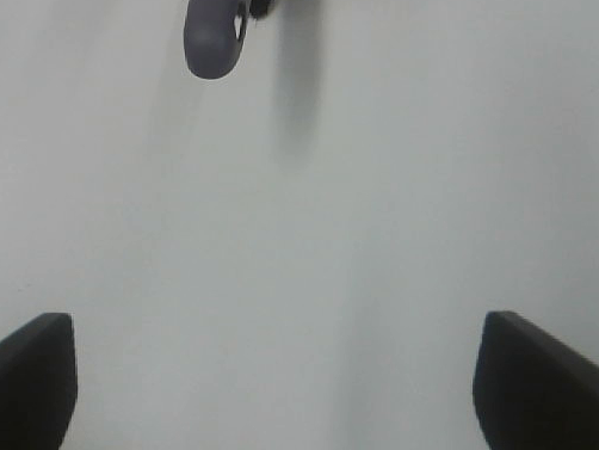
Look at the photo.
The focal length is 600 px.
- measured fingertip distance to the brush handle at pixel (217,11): 20 cm
